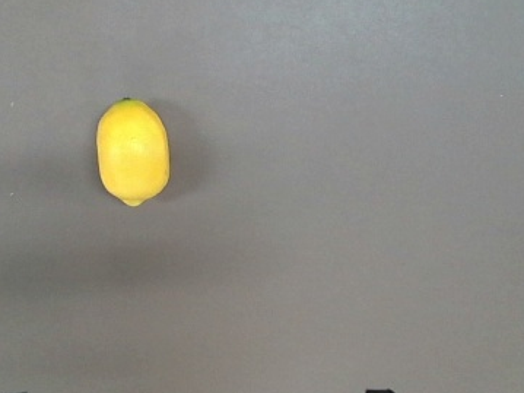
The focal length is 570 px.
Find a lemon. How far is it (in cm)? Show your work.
Position in the image: (133, 149)
Edge pixels: (128, 98), (137, 204)
Span in the image = sqrt((137 - 128)**2 + (204 - 98)**2) = 106 px
True span ~ 9.1 cm
Depth = focal length * true span / span in the image = 570 * 9.1 / 106 = 48.9 cm
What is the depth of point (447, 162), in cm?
52.4
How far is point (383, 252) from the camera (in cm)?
54.2
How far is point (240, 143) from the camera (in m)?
0.521
